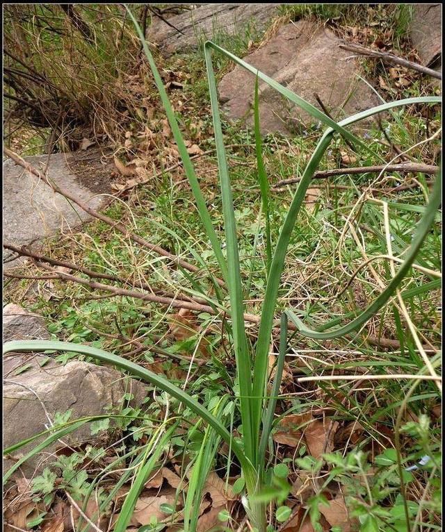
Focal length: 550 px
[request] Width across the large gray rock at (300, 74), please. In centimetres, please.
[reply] 38.8 cm
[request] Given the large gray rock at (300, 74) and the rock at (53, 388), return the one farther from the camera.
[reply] the large gray rock
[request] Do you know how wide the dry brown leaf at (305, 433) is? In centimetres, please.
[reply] 4.3 cm
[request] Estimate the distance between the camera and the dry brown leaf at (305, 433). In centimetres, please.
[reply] 57.8 cm
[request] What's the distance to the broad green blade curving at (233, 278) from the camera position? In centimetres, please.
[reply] 48.9 cm
